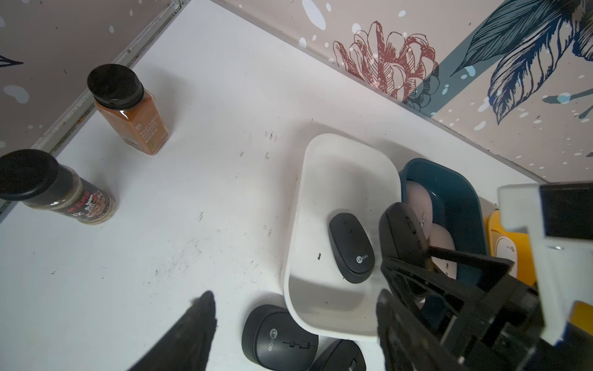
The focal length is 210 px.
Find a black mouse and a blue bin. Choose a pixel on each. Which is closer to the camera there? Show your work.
Black mouse: pixel (349, 240), depth ≈ 31.3 cm
Blue bin: pixel (456, 201), depth ≈ 39.3 cm
Comparison: 31.3 < 39.3
Closer to the camera: black mouse
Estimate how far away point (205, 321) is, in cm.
8.4
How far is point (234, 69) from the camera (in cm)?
38.3
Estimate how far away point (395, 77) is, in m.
0.49
